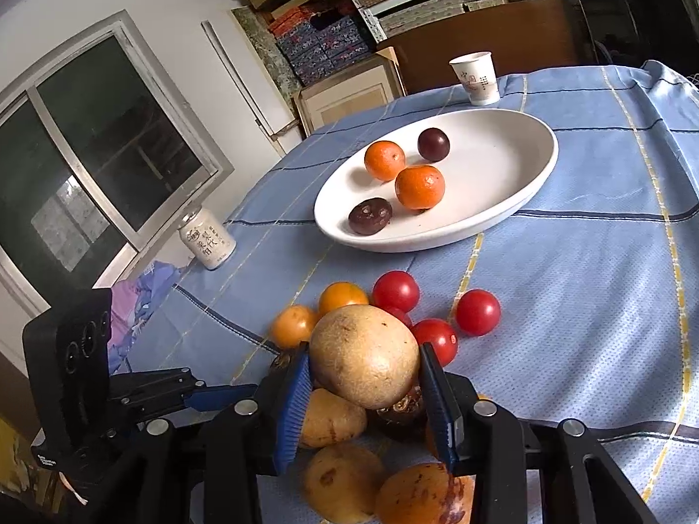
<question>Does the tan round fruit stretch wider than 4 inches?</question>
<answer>no</answer>
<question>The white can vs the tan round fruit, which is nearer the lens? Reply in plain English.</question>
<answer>Checking the white can against the tan round fruit, the one with less depth is the tan round fruit.</answer>
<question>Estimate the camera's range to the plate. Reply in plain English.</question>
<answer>The image puts the plate at a depth of 10.1 inches.</answer>
